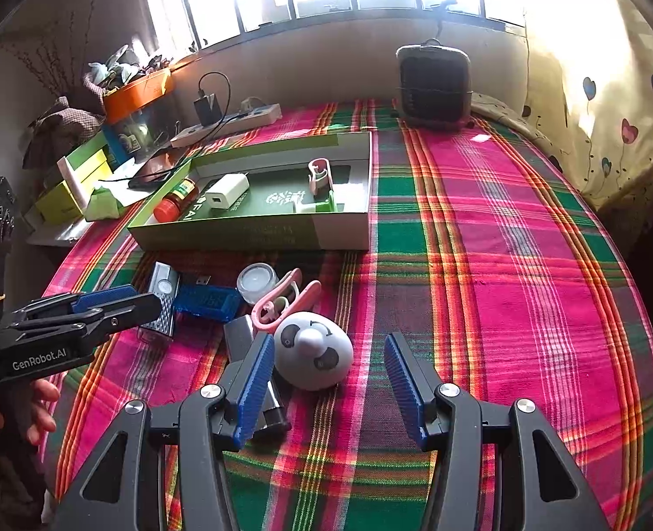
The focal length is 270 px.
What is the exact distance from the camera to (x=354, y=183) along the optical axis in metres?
0.258

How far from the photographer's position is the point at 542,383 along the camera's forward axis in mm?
107

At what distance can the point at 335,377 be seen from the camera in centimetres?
12.9

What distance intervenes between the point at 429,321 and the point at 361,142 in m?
0.208

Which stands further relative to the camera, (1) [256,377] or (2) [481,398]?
(2) [481,398]

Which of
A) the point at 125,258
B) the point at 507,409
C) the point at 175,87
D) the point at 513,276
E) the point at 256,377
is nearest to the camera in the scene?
the point at 507,409

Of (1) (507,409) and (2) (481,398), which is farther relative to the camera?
(2) (481,398)

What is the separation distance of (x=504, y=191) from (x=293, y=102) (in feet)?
1.730

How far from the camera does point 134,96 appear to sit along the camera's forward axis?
1.421 feet

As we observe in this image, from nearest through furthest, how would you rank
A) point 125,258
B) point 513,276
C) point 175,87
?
point 513,276 < point 125,258 < point 175,87

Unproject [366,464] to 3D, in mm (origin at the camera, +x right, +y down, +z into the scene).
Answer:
(19, 95, 103)

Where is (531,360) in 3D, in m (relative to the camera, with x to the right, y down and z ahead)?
(0.121, 0.055, 0.118)

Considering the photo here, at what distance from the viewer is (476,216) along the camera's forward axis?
0.673ft

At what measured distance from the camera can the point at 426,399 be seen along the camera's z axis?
0.069 meters

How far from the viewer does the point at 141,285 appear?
21.4 centimetres

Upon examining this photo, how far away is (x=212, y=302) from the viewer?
0.169 m

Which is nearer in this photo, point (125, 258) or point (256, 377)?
point (256, 377)

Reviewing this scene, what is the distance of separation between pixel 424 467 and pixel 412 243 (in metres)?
0.150

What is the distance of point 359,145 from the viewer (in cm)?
27.5

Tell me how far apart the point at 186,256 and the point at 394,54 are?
1.815ft

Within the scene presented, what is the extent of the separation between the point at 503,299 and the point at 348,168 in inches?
8.06

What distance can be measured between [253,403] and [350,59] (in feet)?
2.063

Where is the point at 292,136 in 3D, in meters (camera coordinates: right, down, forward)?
(-0.053, -0.202, 0.390)
